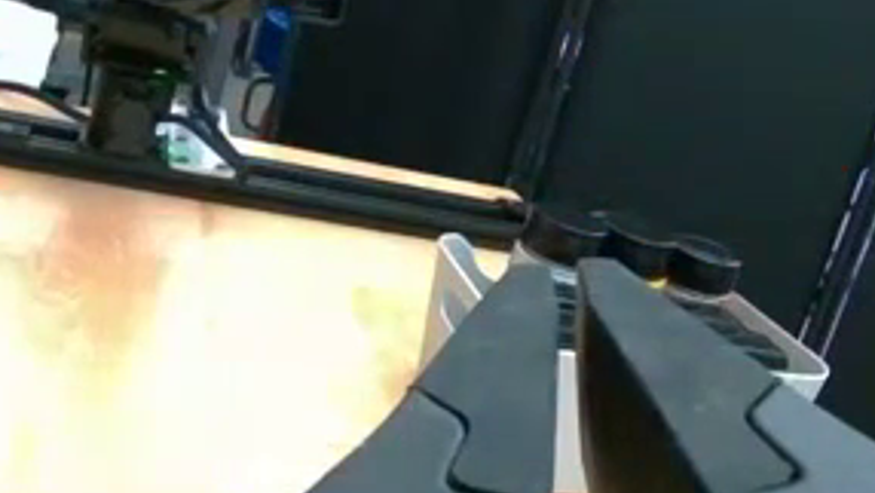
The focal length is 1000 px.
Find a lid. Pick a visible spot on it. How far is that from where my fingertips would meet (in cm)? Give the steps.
Where the fingertips would meet: at (554, 303), depth ~ 10.9 cm
Lid: at (561, 234), depth ~ 55.2 cm
Forward = object depth - fingertip depth = 55.2 - 10.9 = 44.3 cm
Right of the fingertips ~ 4.7 cm
Down from the fingertips ~ 3.7 cm
Straight-line distance = sqrt(forward**2 + right**2 + down**2) = sqrt(44.3**2 + 4.7**2 + 3.7**2) = 44.7 cm
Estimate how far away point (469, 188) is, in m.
0.969
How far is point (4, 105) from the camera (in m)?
0.819
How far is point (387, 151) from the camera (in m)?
1.646
